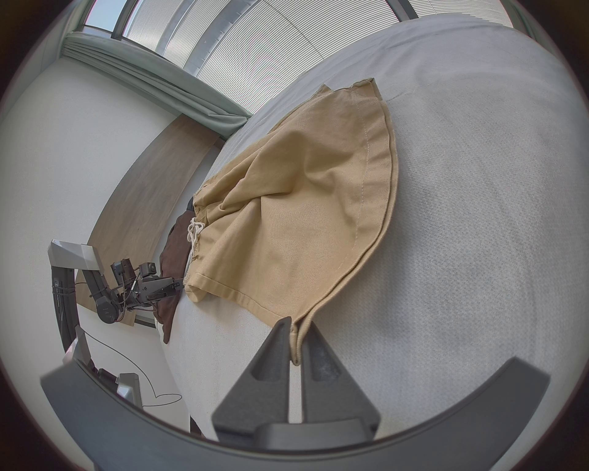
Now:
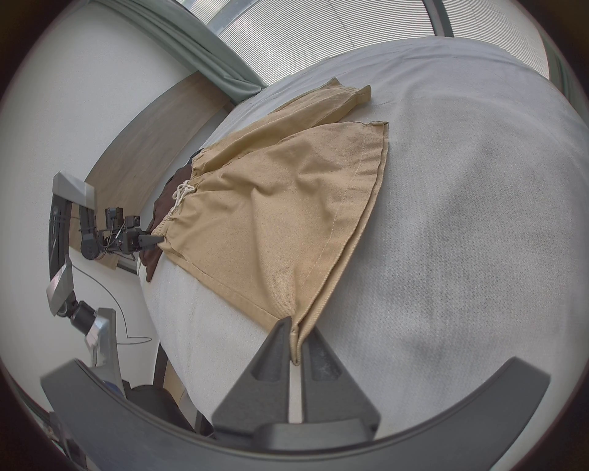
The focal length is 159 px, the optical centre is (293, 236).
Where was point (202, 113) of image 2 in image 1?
[195, 154]
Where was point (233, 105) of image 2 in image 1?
[224, 141]
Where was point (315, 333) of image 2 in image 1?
on the gripper
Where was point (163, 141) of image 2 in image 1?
[161, 189]
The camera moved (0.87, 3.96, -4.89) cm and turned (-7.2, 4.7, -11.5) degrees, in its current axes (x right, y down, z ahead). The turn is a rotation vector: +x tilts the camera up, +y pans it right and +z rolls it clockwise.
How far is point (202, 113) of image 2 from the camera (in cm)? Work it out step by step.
Match in image 1: (195, 154)
Lens distortion: too large to triangulate
Estimated depth ~ 89.1 cm
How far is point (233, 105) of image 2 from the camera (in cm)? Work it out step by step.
Match in image 1: (224, 141)
Lens distortion: too large to triangulate
Estimated depth ~ 106.6 cm
